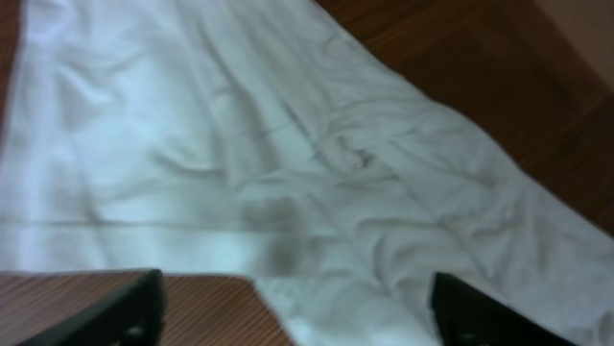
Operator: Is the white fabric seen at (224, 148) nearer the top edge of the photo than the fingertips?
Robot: yes
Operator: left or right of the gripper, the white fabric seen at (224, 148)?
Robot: left
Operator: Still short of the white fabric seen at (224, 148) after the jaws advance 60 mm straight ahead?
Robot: yes
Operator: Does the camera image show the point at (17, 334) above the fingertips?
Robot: no
